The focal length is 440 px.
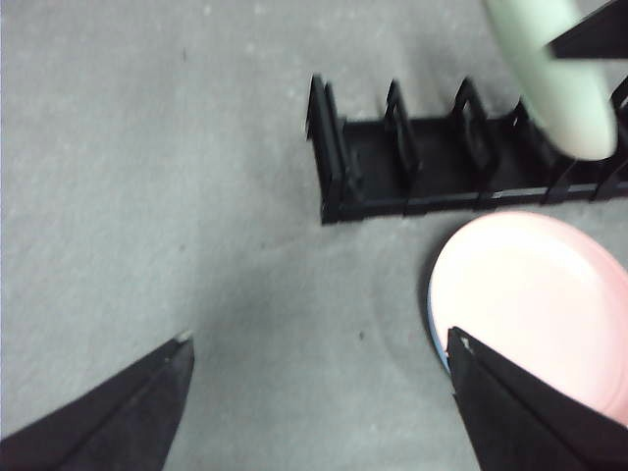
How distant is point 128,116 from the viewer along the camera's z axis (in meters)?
0.470

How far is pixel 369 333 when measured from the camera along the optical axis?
1.270ft

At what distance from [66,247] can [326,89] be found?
0.272 metres

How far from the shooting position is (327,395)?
35.9cm

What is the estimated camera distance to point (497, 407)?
9.3 centimetres

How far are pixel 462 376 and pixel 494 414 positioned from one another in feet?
0.049

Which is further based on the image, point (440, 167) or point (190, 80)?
point (190, 80)

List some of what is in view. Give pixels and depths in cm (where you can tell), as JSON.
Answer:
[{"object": "rack", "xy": [442, 162], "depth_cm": 47.2}, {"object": "pink plate", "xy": [540, 295], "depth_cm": 41.8}, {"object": "lifted green plate", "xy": [554, 82]}]

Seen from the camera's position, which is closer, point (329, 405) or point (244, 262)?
point (329, 405)

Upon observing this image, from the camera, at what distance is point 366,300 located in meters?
0.401

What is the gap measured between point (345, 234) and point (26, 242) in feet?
0.933

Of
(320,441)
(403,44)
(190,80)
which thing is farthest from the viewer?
(403,44)

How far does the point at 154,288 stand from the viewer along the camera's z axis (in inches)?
15.15

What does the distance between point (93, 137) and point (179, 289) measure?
0.631ft

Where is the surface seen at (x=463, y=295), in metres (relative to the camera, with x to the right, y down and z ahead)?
(0.129, 0.054, 0.405)

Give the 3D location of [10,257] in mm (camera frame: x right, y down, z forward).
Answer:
(-267, 19, 385)

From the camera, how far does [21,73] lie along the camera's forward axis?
1.584 feet

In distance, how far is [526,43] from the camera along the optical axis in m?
0.246
